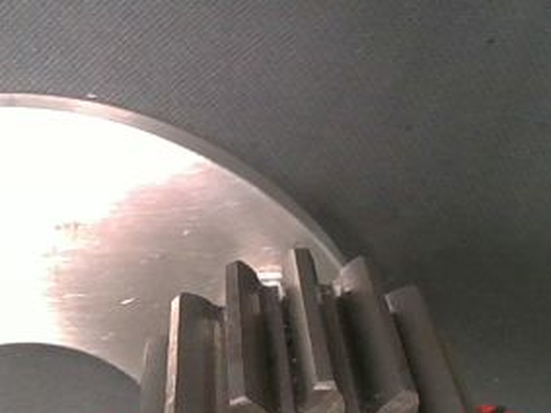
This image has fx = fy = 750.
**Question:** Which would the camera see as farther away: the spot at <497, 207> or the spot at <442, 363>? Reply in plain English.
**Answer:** Of the two, the spot at <497, 207> and the spot at <442, 363>, the farther is the spot at <497, 207>.

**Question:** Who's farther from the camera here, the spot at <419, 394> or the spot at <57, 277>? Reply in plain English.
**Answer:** Of the spot at <419, 394> and the spot at <57, 277>, the one farther from the camera is the spot at <57, 277>.

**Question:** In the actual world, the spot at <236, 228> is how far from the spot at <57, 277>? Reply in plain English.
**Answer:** The 3D distance between the spot at <236, 228> and the spot at <57, 277> comes to 0.032m.

